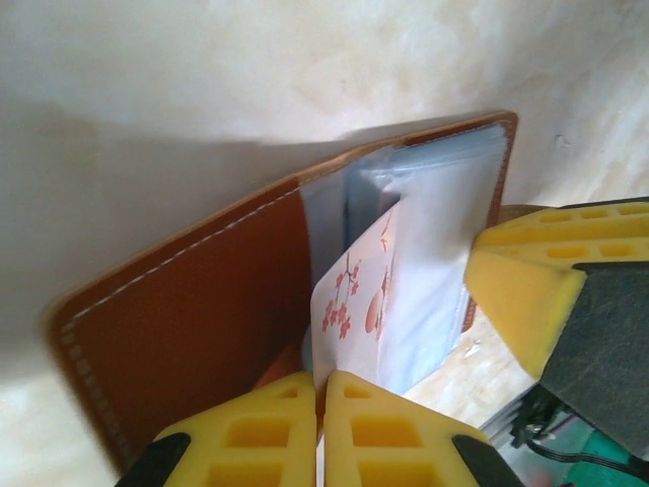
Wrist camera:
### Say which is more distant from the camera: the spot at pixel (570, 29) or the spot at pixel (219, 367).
spot at pixel (570, 29)

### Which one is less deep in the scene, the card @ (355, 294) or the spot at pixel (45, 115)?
spot at pixel (45, 115)

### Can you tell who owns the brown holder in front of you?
No, I can't tell from the photo who owns it.

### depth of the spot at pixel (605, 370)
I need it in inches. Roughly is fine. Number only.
4

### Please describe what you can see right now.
A brown, leather-like holder lies open on a pale, mottled surface, with clear plastic sleeves inside and a pale piece with a red floral design sticking up from it. Two yellow gripper fingers are at the bottom of my view, close to that piece. Another yellow and black gripper reaches in from the right, with a black cable and something green below it.

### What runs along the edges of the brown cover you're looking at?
A line of light stitching

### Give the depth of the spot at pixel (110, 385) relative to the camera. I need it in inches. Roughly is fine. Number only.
4

